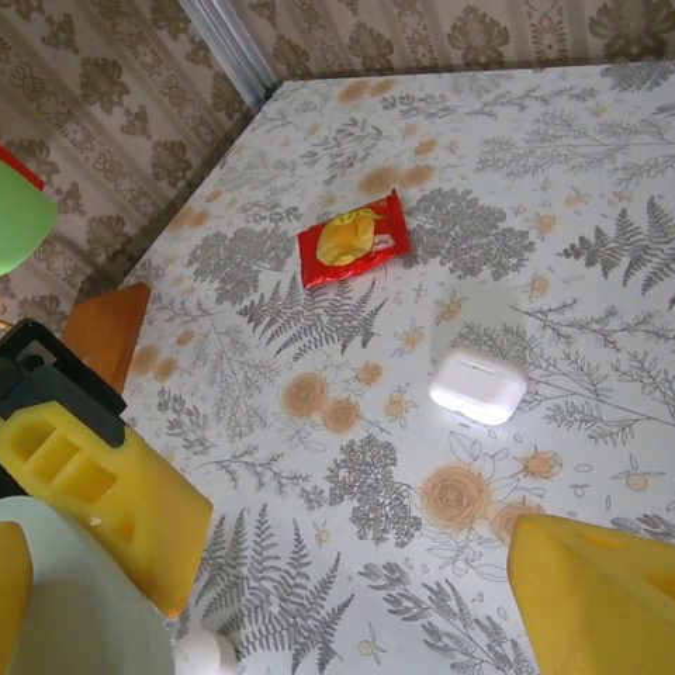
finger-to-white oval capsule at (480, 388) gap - 11.5 inches
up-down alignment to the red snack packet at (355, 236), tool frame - 2.2 inches down
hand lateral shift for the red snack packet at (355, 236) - 3.3 inches right
